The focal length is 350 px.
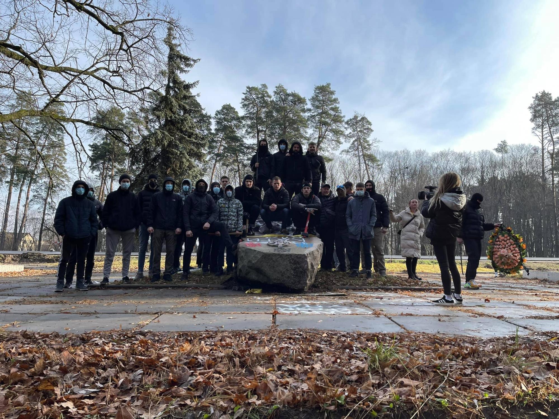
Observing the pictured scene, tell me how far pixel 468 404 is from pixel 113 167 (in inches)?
1405

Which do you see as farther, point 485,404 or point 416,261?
point 416,261

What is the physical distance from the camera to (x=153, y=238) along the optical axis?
7961 millimetres

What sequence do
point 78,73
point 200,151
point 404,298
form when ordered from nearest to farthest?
point 404,298, point 78,73, point 200,151

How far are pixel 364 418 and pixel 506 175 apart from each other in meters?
49.8

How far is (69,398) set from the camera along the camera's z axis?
1947 mm

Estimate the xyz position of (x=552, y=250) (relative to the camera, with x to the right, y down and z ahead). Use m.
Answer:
(29.63, 4.51, 38.22)

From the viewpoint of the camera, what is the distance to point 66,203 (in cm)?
704

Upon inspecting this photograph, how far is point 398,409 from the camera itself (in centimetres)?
181

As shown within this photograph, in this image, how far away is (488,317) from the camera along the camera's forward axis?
167 inches

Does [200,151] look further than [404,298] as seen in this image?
Yes

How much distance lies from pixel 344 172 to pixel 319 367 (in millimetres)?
38671

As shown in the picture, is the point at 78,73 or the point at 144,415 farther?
the point at 78,73

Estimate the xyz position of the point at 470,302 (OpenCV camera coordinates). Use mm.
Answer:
(3114, 1513, 5730)

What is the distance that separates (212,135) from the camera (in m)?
32.3

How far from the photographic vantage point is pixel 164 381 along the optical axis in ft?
6.98

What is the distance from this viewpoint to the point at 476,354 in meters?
2.54

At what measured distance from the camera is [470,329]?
139 inches

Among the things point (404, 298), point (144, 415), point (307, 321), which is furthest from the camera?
point (404, 298)

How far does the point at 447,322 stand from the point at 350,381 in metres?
2.33

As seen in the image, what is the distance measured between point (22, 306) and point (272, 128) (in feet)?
81.4

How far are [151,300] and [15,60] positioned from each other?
8734 millimetres

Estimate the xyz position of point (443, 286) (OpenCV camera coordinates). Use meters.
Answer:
(2.56, 1.20, 5.49)
